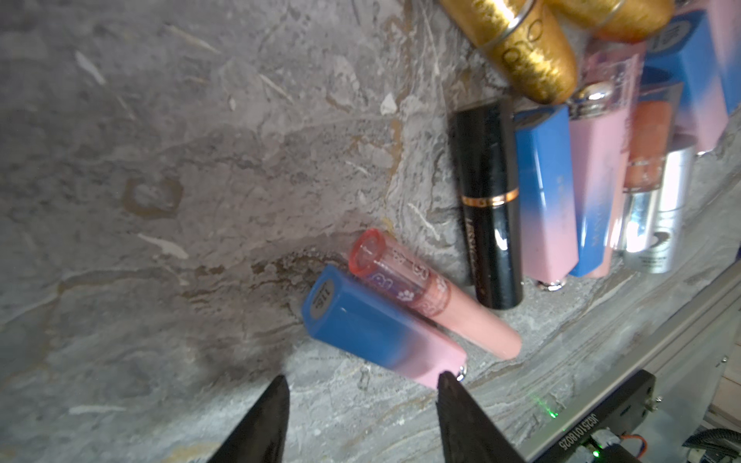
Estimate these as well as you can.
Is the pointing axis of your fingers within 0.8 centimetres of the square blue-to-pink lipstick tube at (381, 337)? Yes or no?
no
